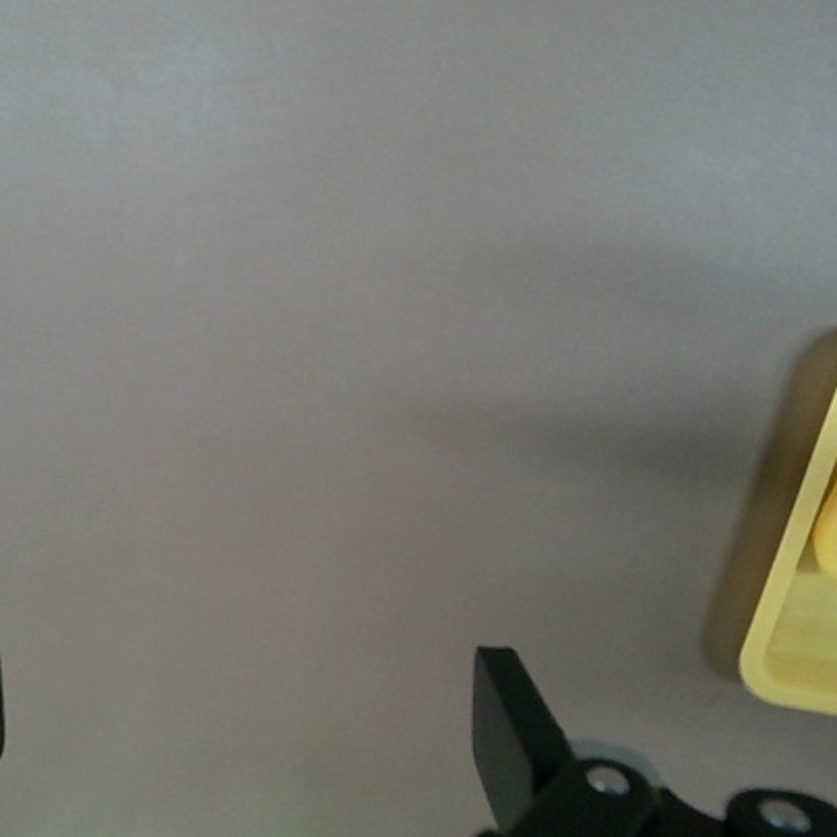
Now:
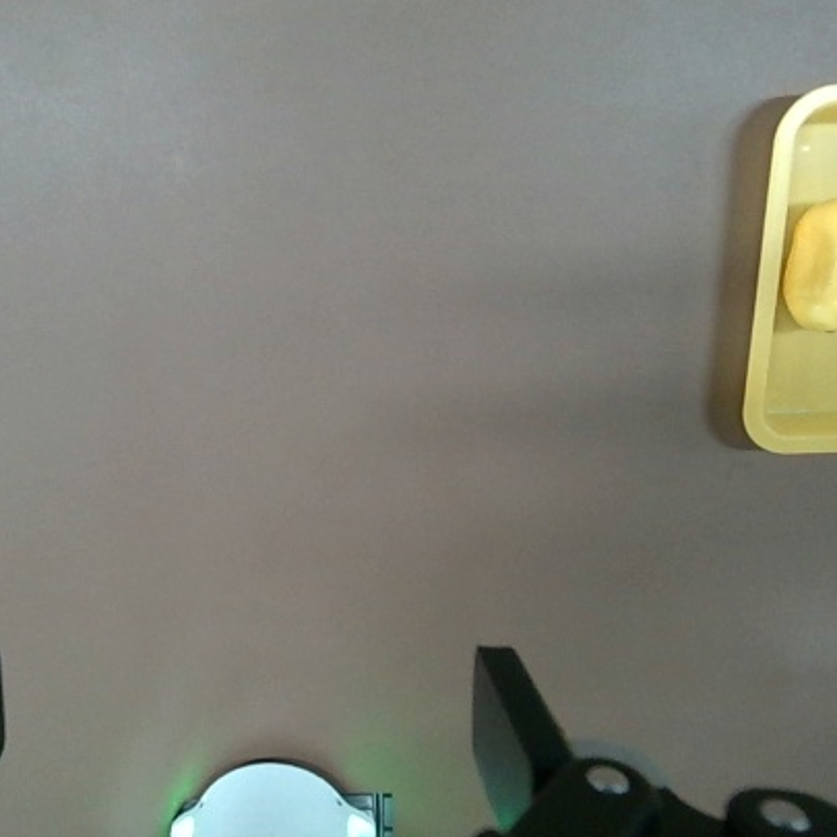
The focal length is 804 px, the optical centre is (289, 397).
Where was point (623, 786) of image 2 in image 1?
on the gripper
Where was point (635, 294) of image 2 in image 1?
[650, 501]
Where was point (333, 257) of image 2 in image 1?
[327, 393]
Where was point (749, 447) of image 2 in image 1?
[738, 682]
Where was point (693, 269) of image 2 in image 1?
[719, 488]
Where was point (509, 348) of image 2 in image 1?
[499, 528]
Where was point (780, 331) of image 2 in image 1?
[802, 573]
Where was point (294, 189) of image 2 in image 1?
[298, 312]
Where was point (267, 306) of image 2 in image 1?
[244, 430]
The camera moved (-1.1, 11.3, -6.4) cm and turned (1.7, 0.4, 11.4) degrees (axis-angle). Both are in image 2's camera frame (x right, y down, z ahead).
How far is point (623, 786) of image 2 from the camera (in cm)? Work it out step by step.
Same point in image 1: it moves with the camera, so can't triangulate
Estimated depth ≈ 10.2 cm
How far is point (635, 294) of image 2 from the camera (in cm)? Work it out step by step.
Same point in image 1: (650, 501)
Lens distortion: small
Without the rotation = (650, 501) rotated by (-1.7, -0.4, -11.4) degrees = (660, 452)
Disparity in y = 452 - 294 = 158 px
Pixels from centre = 452 - 397 = 55 px
Depth = (focal length × move down - pixels from centre × move ahead) / disparity = (804 × 11.3 - 55 × (-6.4)) / 158 = (9085.2 - (-352)) / 158 = 9437.2 / 158 = 59.7 cm
